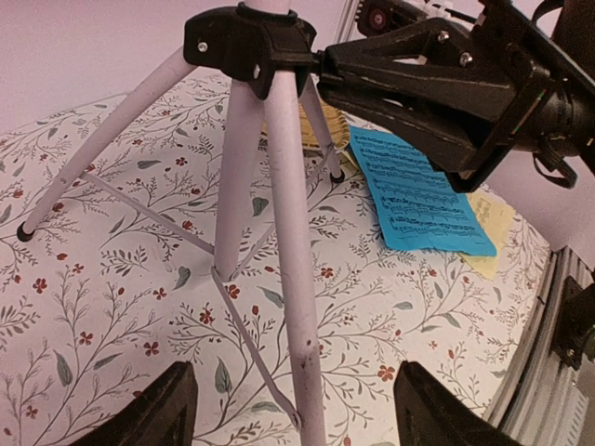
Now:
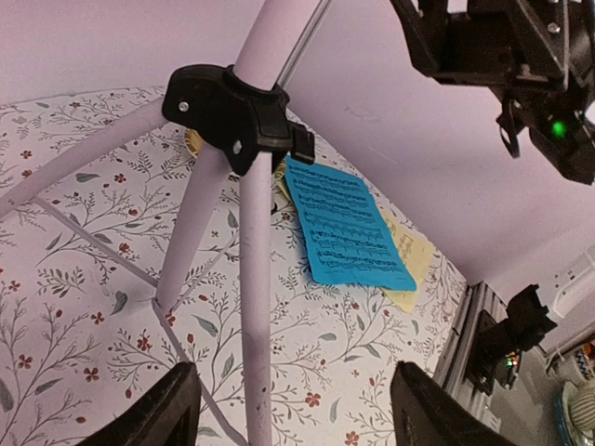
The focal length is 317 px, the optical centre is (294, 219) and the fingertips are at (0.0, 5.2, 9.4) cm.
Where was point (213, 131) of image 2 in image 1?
[234, 65]
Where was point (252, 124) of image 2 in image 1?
[265, 43]
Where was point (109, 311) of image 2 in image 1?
[171, 286]
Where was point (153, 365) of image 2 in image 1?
[216, 338]
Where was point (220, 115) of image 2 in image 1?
[238, 45]
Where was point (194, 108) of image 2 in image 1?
[213, 46]
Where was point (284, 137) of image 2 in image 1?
[302, 52]
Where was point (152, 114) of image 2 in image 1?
[176, 61]
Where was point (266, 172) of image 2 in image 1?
[289, 91]
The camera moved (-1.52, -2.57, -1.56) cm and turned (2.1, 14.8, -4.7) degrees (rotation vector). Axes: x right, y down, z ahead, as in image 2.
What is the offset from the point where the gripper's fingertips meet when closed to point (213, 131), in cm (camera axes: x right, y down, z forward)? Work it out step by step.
In image 1: (234, 65)
Lens distortion: too large to triangulate
Depth by eye ~ 12.7 cm
Right of the camera ~ -3.4 cm
Down from the camera ~ -3.7 cm
From the fingertips = (right, down, depth) - fingertips = (-3.4, -3.7, 12.7) - (0.0, 5.2, 9.4) = (-3.4, -8.9, 3.3) cm
Is that point where the fingertips would close? no
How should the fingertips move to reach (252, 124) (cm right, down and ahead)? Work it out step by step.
In image 1: (265, 43)
Lens distortion: too large to triangulate
Depth by eye ~ 11.6 cm
Right of the camera = (x - centre x) * depth / focal length = (252 - 294) * 11.6 / 317 = -1.5 cm
Down from the camera = (y - centre y) * depth / focal length = (124 - 219) * 11.6 / 317 = -3.5 cm
From the fingertips = (right, down, depth) - fingertips = (-1.5, -3.5, 11.6) - (0.0, 5.2, 9.4) = (-1.5, -8.7, 2.2) cm
Is that point where the fingertips would close? no
